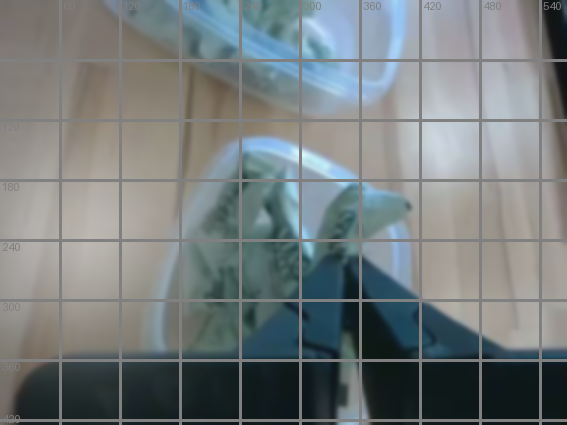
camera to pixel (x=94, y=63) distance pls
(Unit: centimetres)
16.7 cm
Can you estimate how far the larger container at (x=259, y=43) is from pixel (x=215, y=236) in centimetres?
7.9 cm
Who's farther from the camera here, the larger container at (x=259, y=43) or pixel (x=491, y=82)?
pixel (x=491, y=82)
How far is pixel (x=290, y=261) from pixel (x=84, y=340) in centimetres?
8.1 cm
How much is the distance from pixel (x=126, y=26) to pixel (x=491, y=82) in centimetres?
27.9 cm
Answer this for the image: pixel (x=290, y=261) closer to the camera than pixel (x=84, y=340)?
yes
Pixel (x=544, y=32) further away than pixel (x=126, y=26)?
yes
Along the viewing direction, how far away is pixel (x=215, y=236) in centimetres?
14.3 cm
